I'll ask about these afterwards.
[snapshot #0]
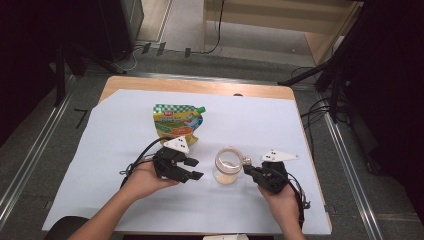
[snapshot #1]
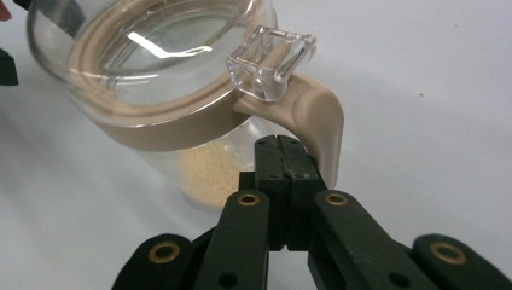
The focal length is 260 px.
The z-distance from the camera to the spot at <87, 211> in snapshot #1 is 174 mm.
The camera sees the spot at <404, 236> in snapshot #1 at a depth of 129 mm.
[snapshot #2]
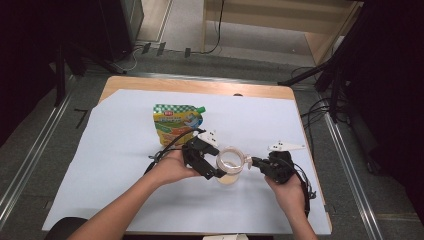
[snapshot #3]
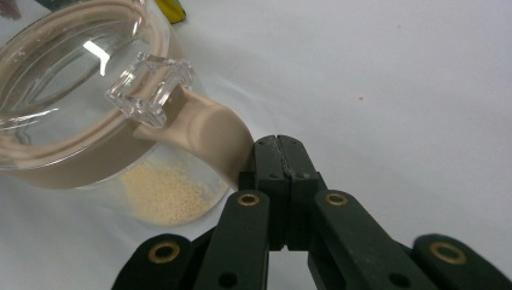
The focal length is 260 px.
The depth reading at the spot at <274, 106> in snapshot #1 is 80 mm.
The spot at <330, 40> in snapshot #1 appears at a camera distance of 206 mm.
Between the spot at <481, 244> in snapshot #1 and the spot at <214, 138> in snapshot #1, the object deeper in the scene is the spot at <481, 244> in snapshot #1.
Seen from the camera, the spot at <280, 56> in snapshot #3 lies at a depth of 199 mm.
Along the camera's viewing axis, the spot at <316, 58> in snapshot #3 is 190 mm out.
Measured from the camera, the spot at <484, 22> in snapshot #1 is 183 mm away.
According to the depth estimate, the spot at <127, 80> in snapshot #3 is 71 mm from the camera.
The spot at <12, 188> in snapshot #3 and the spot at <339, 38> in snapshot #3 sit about 268 mm from each other.
